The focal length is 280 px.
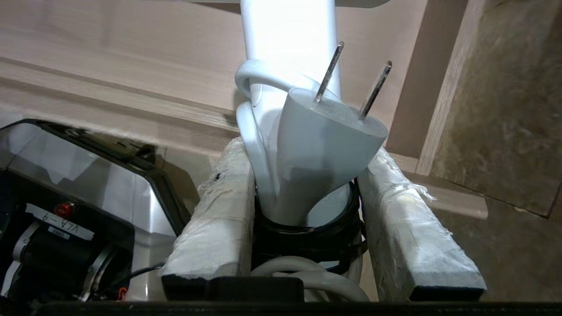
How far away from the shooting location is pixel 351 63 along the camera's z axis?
423 mm

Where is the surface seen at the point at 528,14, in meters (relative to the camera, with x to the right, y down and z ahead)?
(0.338, -0.197, 0.378)

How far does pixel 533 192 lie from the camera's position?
319 mm

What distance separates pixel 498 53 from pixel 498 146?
0.492 feet

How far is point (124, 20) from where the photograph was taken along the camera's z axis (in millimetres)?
394

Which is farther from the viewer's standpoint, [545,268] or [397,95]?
[397,95]

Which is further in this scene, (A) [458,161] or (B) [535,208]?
(A) [458,161]

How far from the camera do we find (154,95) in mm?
415

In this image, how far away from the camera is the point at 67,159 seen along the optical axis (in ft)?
1.54

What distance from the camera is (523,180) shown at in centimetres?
33.5

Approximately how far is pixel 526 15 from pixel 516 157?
202mm

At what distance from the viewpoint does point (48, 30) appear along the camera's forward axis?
1.290 feet

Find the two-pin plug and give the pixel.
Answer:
(324, 131)

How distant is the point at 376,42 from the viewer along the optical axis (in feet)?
1.38

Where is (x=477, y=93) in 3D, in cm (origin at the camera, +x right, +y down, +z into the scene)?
(32.0, -10.6, 45.0)

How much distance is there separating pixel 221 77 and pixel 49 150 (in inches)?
12.67

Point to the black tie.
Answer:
(303, 237)

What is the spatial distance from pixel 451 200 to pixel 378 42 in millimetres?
261
